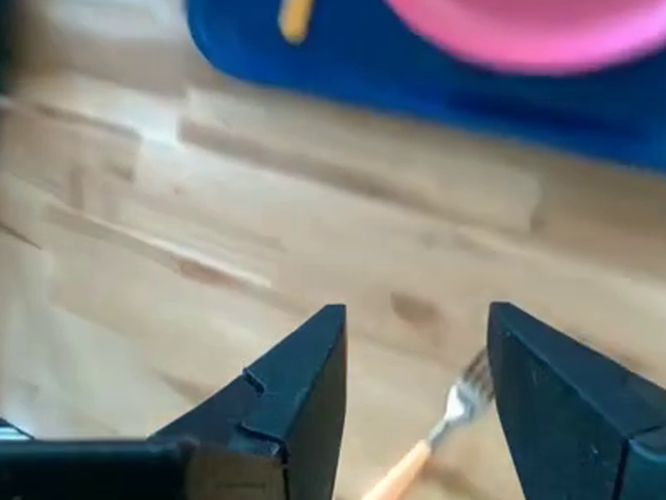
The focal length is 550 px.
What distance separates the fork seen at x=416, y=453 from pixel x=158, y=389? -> 232 millimetres
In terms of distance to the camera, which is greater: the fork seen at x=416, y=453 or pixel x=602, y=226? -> The fork seen at x=416, y=453
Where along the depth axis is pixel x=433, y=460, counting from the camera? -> 379 millimetres
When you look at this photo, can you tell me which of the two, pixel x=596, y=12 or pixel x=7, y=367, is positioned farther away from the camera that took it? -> Pixel x=7, y=367
